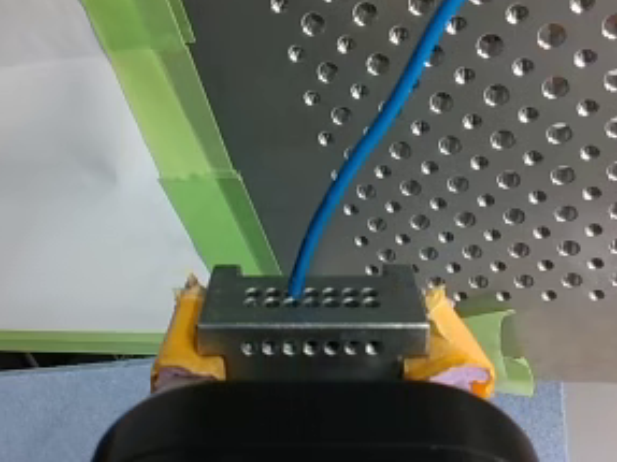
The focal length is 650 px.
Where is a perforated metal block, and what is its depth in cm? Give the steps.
Location: (338, 334)
Opposite edges: (198, 323), (426, 323)
Apparent span = 426 - 198 = 228 px
Actual span ~ 3.8 cm
Depth = focal length * actual span / apparent span = 650 * 3.8 / 228 = 10.8 cm
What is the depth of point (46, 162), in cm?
34.0
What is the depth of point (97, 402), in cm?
47.4
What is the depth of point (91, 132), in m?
0.313
